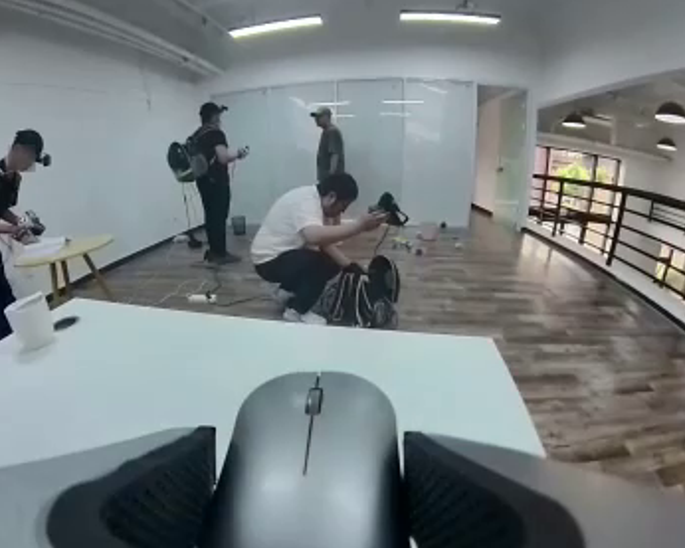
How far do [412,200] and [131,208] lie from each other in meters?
4.02

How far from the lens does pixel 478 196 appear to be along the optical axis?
5.92 m

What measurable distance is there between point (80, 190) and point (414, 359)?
3.56 metres

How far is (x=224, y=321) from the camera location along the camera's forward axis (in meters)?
0.48

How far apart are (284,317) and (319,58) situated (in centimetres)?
416.7

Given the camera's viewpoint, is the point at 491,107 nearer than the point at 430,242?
No

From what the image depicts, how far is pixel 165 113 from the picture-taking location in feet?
11.71

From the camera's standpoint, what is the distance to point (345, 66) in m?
4.09

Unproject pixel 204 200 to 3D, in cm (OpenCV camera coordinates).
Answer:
(-137.7, -76.6, 280.6)

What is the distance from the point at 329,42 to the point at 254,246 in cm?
399.3

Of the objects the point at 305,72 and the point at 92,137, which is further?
the point at 305,72

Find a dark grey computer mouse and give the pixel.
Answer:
(301, 533)

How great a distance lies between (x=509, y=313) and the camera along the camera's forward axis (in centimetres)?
199.3

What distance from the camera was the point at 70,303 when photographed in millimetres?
516

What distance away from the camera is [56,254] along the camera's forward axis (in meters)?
1.09

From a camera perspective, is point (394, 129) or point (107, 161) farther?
point (394, 129)

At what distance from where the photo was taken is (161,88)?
11.184ft

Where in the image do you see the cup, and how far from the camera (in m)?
[26, 319], 0.328 m

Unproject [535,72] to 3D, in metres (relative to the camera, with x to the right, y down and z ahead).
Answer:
(2.976, -3.070, 3.797)
